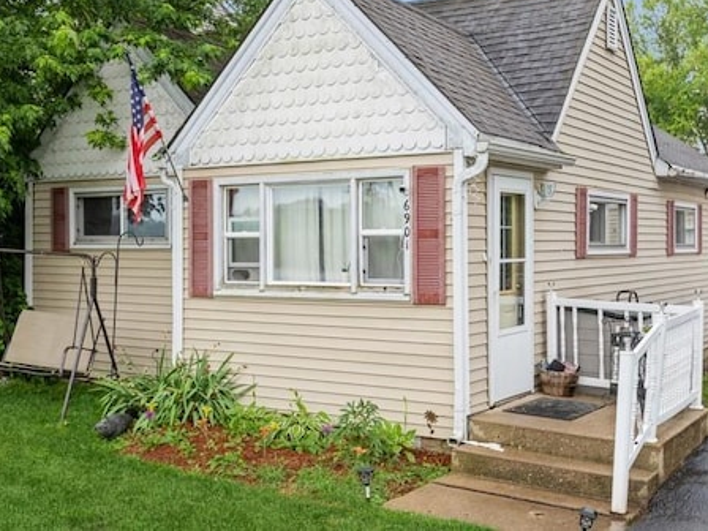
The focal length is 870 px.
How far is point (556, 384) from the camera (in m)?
8.60
